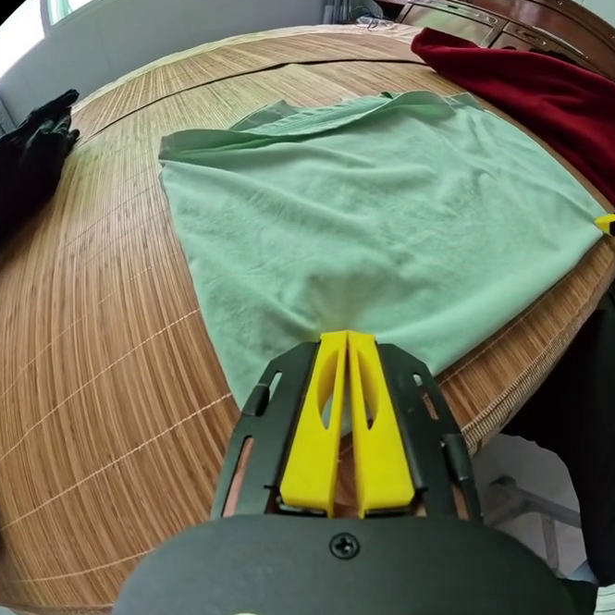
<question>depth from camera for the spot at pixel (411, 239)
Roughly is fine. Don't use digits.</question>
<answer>Two hundred thirty-nine millimetres.</answer>
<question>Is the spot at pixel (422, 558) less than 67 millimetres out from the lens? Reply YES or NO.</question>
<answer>YES.</answer>
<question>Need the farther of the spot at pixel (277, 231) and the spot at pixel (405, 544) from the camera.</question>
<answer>The spot at pixel (277, 231).</answer>
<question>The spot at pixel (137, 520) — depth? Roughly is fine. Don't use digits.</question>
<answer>One hundred forty-one millimetres.</answer>
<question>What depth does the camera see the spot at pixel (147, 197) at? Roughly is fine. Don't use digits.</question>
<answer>Three hundred five millimetres.</answer>
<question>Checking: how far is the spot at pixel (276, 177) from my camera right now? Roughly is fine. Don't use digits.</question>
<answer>Two hundred eighty-seven millimetres.</answer>
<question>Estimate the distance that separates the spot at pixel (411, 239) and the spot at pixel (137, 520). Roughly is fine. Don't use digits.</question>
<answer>Three hundred fifty-two millimetres.</answer>
